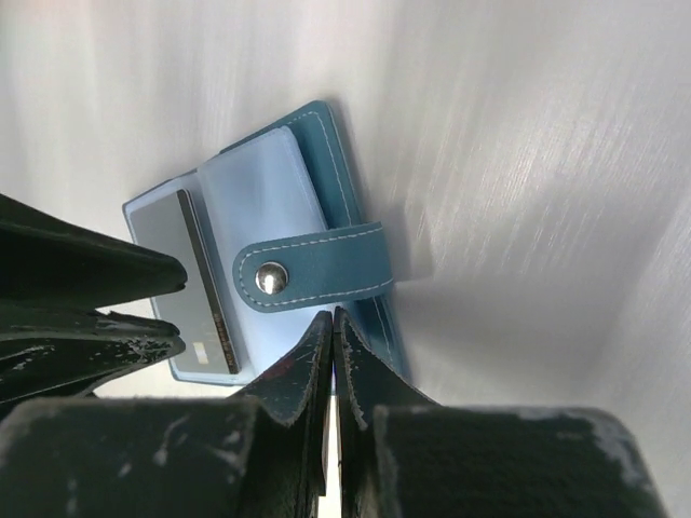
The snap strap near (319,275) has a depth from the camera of 12 cm.
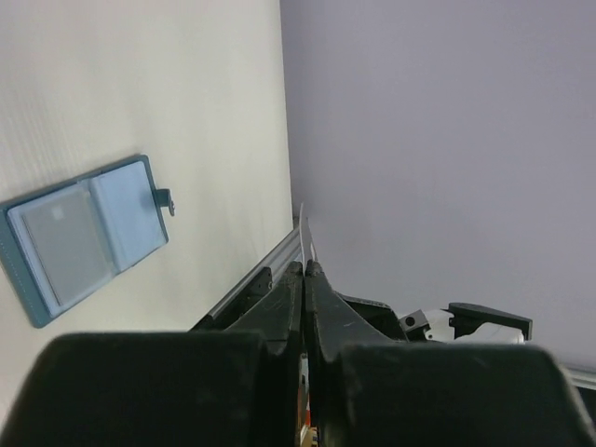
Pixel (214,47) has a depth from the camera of 48 cm.
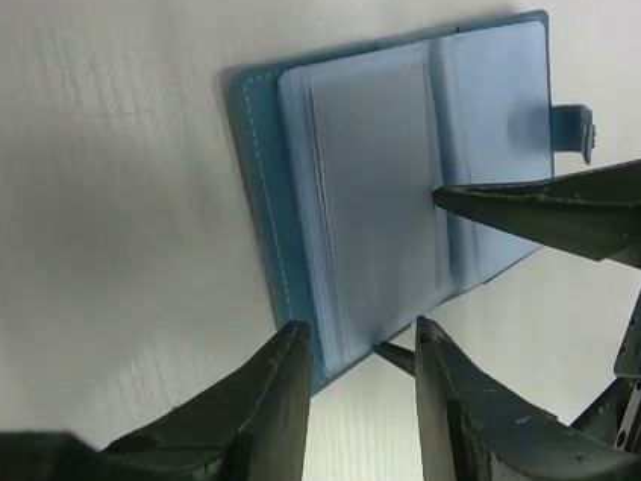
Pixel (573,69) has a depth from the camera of 29 cm.
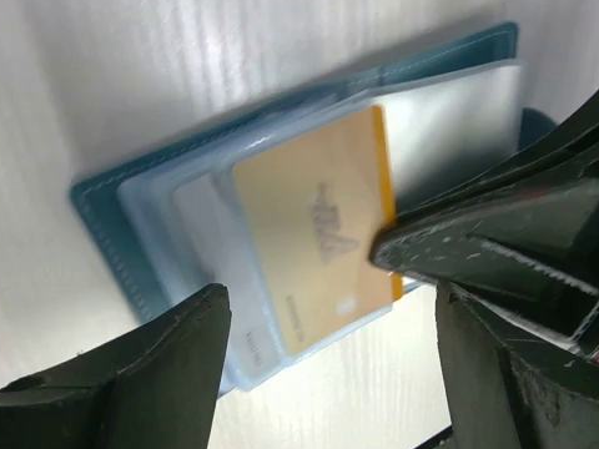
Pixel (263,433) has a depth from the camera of 22 cm.
